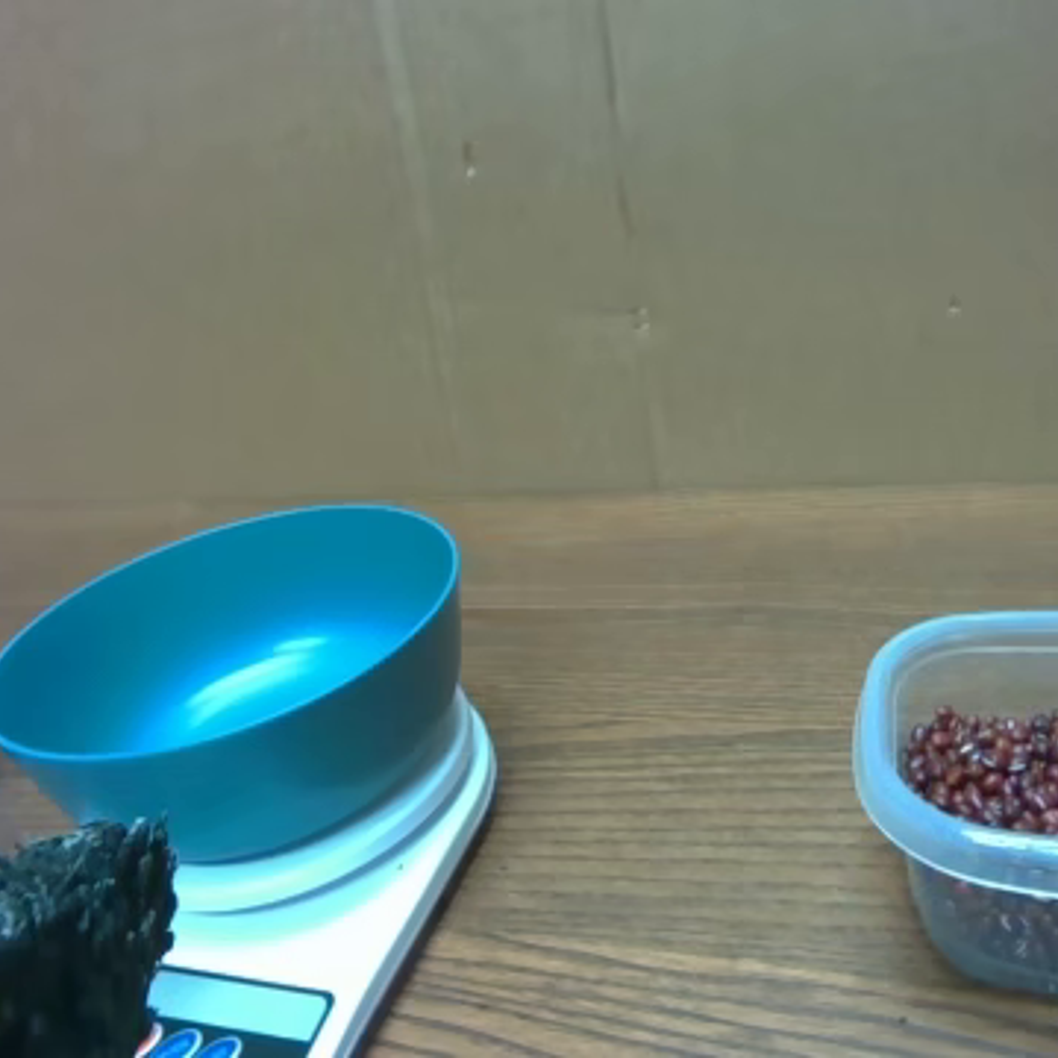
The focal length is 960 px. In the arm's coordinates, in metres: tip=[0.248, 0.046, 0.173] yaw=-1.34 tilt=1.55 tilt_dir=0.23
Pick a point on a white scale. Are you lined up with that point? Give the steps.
White scale: pixel (301, 924)
Going straight down, the gripper lands: below the image
Gap right in the image ≈ -0.133 m
Gap up in the image ≈ 0.152 m
Image right, in the arm's axes = (cos(yaw), sin(yaw)) = (cos(-1.34), sin(-1.34)) = (0.229, -0.973)
Image up, in the arm's axes = (-sin(yaw), cos(yaw)) = (0.973, 0.229)
Move = gap right · image right + gap up · image up = -0.133 · (0.229, -0.973) + 0.152 · (0.973, 0.229) = (0.117, 0.164) m
Goal = tip + move = (0.248, 0.046) + (0.117, 0.164) = (0.365, 0.210) m
Length of the move = √(0.117² + 0.164²) = 0.201 m
Lined up (within 0.02 m)? 0.201 ≥ 0.02, so no
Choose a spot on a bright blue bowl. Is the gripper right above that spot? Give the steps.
Bright blue bowl: pixel (221, 695)
Going straight down, the gripper lands: below the image
Gap right in the image ≈ -0.199 m
Gap up in the image ≈ 0.263 m
Image right, in the arm's axes = (cos(yaw), sin(yaw)) = (cos(-1.34), sin(-1.34)) = (0.229, -0.973)
Image up, in the arm's axes = (-sin(yaw), cos(yaw)) = (0.973, 0.229)
Move = gap right · image right + gap up · image up = -0.199 · (0.229, -0.973) + 0.263 · (0.973, 0.229) = (0.210, 0.254) m
Goal = tip + move = (0.248, 0.046) + (0.210, 0.254) = (0.458, 0.300) m
Length of the move = √(0.210² + 0.254²) = 0.330 m
Lined up (within 0.02 m)? 0.330 ≥ 0.02, so no
